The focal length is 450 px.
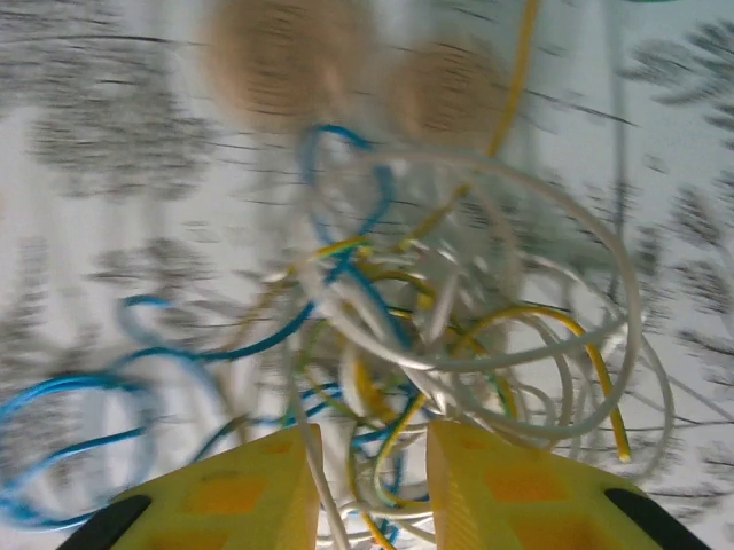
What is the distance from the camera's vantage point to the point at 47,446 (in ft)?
0.40

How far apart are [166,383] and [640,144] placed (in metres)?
0.13

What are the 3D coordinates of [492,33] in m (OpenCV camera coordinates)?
(0.029, -0.057, 0.105)

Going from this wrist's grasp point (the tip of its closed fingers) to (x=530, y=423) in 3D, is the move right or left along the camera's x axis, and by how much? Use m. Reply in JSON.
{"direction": "right", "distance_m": 0.039}

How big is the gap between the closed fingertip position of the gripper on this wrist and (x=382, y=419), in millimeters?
21

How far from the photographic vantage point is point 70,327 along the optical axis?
0.12m

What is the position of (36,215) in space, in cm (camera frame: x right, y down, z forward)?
(-8.9, -1.6, 11.8)

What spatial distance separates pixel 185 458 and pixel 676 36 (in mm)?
161

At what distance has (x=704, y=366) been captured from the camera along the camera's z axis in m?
0.11

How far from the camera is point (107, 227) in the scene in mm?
117

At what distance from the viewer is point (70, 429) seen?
0.401ft

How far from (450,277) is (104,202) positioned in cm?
9.1

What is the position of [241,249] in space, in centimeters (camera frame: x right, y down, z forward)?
(-3.3, -0.7, 11.4)

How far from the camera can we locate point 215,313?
116 millimetres

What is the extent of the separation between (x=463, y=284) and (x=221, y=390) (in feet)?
0.23

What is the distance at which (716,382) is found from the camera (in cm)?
10.8

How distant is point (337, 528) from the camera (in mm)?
114

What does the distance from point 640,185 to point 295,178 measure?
0.08m

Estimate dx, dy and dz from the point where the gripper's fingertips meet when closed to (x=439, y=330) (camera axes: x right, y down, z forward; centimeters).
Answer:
(1.6, -2.2, 1.8)

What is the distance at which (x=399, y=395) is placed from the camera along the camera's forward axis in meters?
0.11

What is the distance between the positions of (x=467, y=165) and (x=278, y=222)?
4.9 centimetres

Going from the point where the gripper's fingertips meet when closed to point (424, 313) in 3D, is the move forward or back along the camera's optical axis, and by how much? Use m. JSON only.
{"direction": "forward", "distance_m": 0.018}
